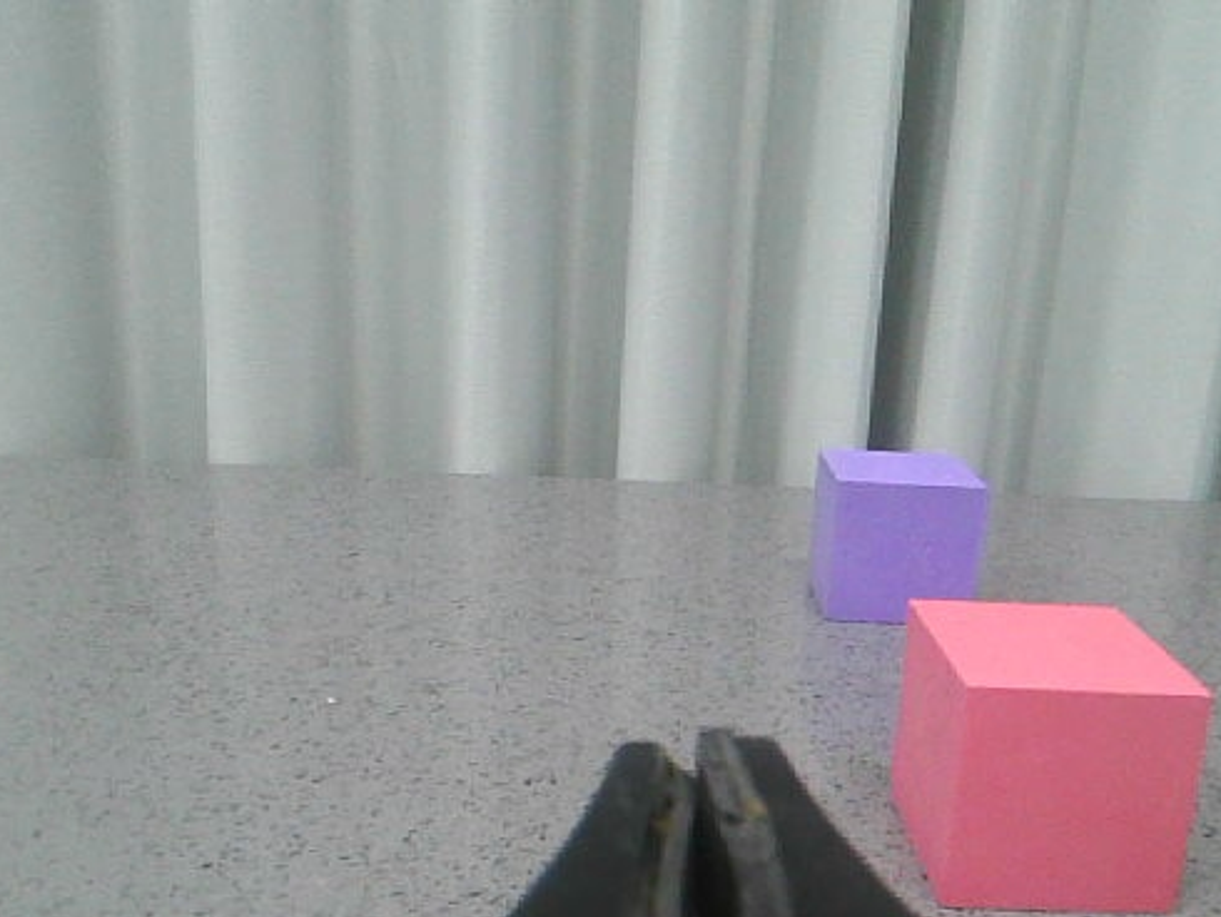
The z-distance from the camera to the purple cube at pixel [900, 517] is 0.492 m.
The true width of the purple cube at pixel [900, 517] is 0.070 m.
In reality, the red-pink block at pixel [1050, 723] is 0.082 m wide.
